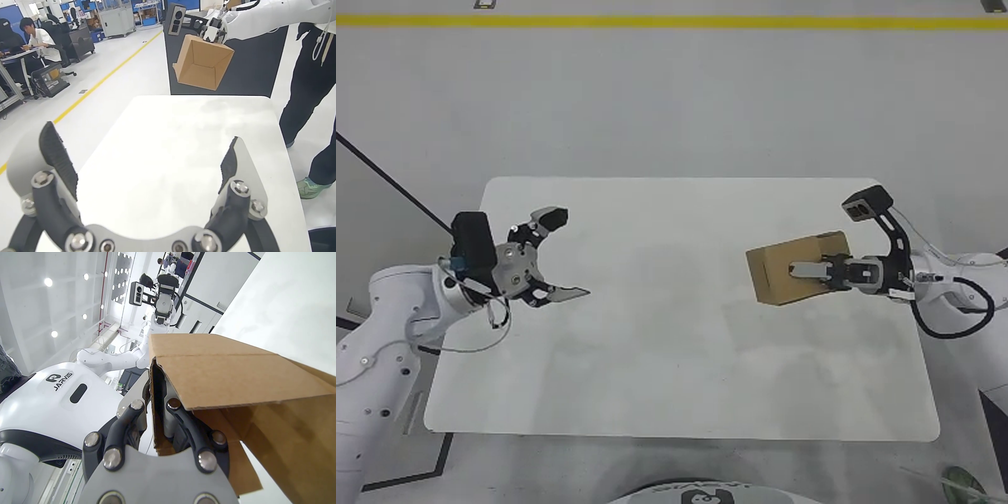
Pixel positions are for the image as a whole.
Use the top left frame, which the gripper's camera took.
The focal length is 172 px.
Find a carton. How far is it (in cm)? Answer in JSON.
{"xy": [202, 61], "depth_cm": 32.0}
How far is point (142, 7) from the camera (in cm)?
543.2
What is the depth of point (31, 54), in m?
2.76
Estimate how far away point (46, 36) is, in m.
2.81
